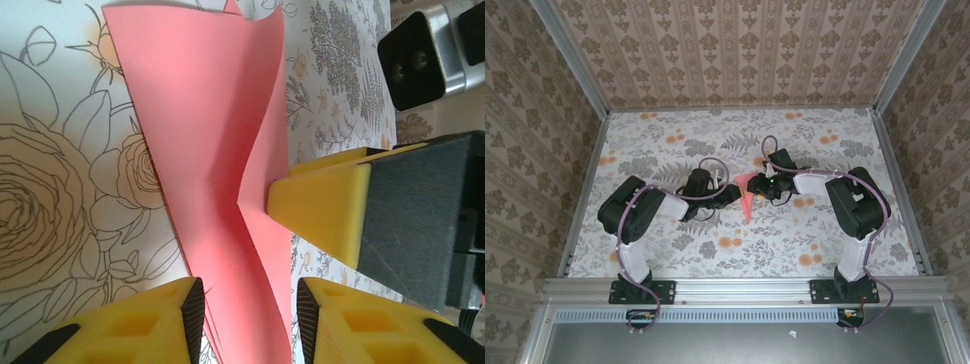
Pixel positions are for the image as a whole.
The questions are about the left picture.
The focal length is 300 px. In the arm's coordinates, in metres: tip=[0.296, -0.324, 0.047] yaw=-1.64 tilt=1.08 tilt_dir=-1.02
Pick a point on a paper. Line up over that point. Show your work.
Paper: pixel (205, 137)
Spot straight below the gripper: (185, 279)
Error right in the image: about 0.005 m
Error up in the image: about 0.054 m
Image right, in the arm's axes = (cos(yaw), sin(yaw)) = (cos(-1.64), sin(-1.64)) = (-0.069, -0.998)
Image up, in the arm's axes = (-sin(yaw), cos(yaw)) = (0.998, -0.069)
Move = error right * image right + error up * image up = 0.005 * (-0.069, -0.998) + 0.054 * (0.998, -0.069) = (0.054, -0.009) m
Goal = tip + move = (0.296, -0.324) + (0.054, -0.009) = (0.350, -0.333) m
Distance to move = sqrt(0.054^2 + (-0.009)^2) = 0.055 m
Already lined up (within 0.02 m)? 0.055 >= 0.02, so no
